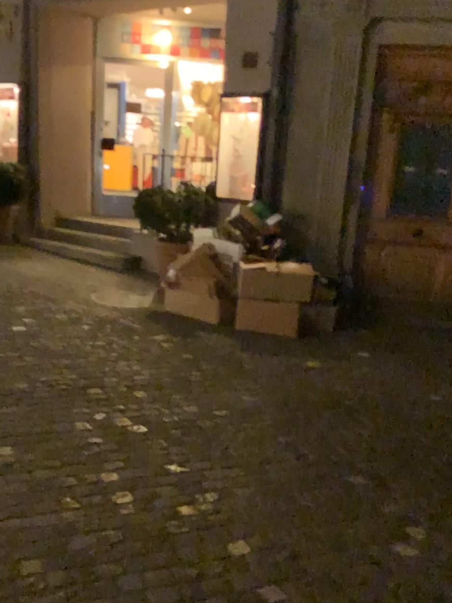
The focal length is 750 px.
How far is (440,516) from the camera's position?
10.5ft

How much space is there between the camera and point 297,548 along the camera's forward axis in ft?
9.08

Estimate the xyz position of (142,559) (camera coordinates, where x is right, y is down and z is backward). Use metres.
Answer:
(-0.29, 0.90, -2.56)

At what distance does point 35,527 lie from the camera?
270cm

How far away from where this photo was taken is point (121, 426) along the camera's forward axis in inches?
149

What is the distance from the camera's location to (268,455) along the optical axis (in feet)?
12.1

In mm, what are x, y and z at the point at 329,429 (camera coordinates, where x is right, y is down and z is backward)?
(572, 715, -4157)

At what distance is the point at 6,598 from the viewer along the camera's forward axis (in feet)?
7.35

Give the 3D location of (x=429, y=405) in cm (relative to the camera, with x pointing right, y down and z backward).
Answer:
(129, 66, -480)

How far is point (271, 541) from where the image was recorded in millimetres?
2802

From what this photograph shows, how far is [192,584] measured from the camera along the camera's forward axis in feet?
8.01

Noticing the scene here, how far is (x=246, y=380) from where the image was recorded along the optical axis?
4.85 m
